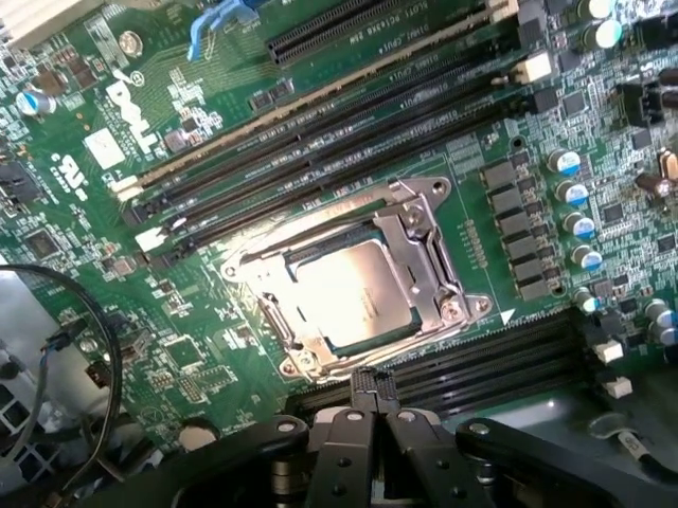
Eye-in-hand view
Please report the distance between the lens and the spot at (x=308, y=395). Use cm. about 20 cm
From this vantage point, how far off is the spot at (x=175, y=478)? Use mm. about 79 mm
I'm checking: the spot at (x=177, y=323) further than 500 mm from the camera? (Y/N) N
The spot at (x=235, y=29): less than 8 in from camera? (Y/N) Y
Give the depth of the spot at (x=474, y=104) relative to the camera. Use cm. about 15 cm
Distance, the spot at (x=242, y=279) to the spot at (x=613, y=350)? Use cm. about 16 cm
